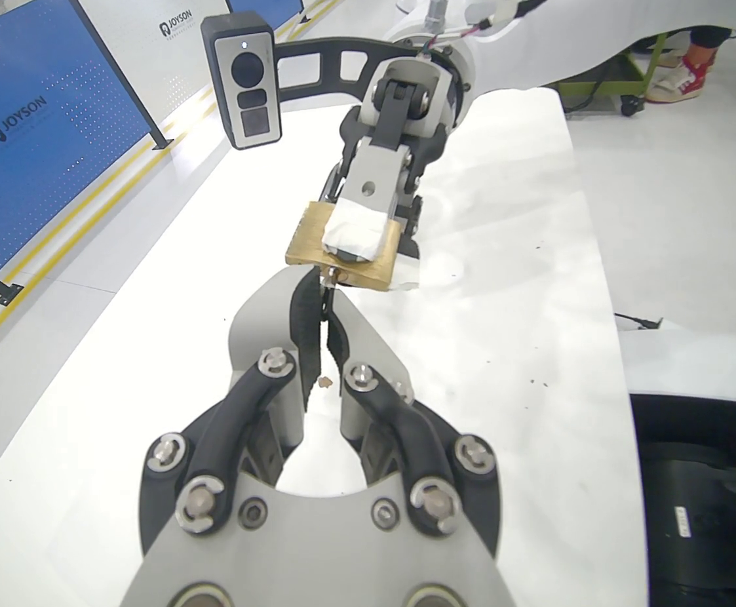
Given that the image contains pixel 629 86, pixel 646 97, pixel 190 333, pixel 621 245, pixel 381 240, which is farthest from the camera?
pixel 646 97

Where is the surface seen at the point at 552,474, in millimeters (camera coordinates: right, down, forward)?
(132, 121, 236)

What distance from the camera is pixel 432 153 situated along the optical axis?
0.142 meters

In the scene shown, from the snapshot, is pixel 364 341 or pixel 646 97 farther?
pixel 646 97

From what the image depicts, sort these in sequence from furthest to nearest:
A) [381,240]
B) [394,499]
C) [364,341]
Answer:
[381,240], [364,341], [394,499]

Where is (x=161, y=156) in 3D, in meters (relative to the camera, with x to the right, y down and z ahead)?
(-1.494, -1.074, 2.047)

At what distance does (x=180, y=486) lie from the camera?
63mm

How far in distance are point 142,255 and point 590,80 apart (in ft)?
7.529

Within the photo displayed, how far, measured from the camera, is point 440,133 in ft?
0.476

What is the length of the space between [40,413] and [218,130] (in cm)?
242.2

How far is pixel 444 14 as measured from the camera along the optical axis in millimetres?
181

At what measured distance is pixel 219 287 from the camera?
383mm

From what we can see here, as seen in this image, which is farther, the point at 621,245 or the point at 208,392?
the point at 621,245

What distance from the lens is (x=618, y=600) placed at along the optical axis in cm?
19.1

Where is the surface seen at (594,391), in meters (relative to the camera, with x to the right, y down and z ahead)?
(0.179, 0.069, 0.263)

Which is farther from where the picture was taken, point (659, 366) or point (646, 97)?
point (646, 97)

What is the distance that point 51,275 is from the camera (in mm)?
1448

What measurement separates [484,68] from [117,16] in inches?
106.66

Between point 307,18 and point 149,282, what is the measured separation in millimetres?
4537

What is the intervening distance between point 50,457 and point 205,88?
10.054 feet

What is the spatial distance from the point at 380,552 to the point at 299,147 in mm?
610

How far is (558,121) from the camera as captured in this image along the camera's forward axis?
47.7cm

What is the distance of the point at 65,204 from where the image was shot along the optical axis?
1590mm
